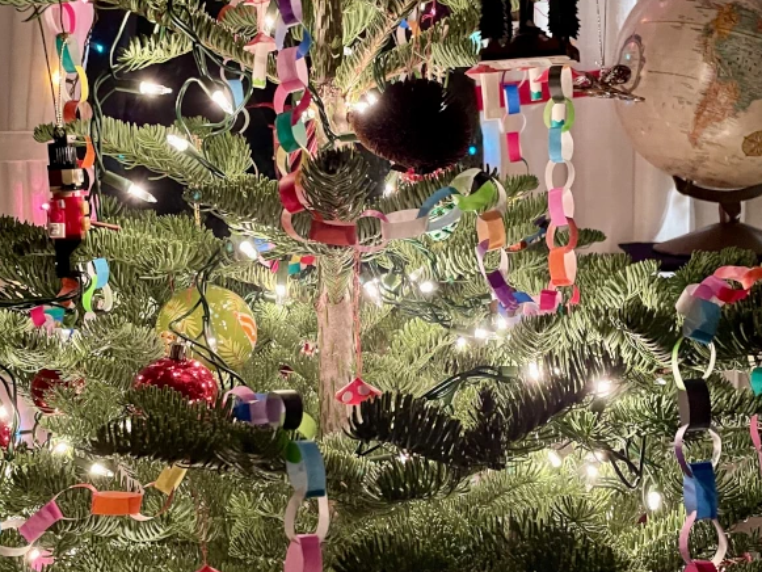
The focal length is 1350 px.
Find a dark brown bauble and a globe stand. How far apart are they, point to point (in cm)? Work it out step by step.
Dark brown bauble: pixel (417, 125), depth: about 95.8 cm
Globe stand: pixel (725, 224), depth: about 173.9 cm
Offset across the image: about 43.2 cm
Depth offset = 173.9 - 95.8 = 78.1 cm
Distance = sqrt(offset across the image^2 + depth offset^2) = sqrt(43.2^2 + 78.1^2) = 89.3 cm
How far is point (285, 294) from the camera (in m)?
1.389
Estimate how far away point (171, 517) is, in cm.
98.3
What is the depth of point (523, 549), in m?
0.784
